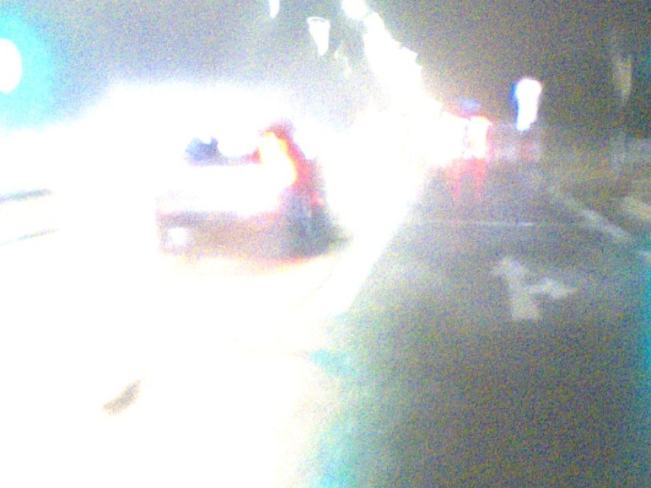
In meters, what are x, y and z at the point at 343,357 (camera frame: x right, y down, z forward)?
(0.12, 0.67, 8.60)

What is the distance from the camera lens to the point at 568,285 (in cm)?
1237

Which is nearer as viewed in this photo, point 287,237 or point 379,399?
point 379,399

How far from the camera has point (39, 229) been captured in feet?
61.5

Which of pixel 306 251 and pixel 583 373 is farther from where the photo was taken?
pixel 306 251

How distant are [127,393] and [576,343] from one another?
3059mm

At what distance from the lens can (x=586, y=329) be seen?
983 centimetres

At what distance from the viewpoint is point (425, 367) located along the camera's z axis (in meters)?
8.26

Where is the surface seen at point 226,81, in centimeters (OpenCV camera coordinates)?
(-355, -563, 4992)

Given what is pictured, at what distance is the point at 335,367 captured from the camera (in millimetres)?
8364

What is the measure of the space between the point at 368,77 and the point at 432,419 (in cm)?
278

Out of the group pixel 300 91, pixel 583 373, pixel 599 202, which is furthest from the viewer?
pixel 599 202

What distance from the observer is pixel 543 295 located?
10813 millimetres

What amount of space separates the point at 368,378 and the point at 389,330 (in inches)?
66.7

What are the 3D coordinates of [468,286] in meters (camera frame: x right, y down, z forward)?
(1.27, 0.36, 12.12)

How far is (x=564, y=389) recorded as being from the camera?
7710 millimetres

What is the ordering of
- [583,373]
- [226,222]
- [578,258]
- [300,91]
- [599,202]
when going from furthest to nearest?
[599,202] > [226,222] > [578,258] > [300,91] > [583,373]

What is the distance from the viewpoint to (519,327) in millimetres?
9746

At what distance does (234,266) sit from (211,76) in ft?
122

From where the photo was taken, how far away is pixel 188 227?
16.0m

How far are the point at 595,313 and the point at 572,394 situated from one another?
114 inches

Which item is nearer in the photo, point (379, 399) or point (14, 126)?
point (379, 399)

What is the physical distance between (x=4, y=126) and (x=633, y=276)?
17036 mm
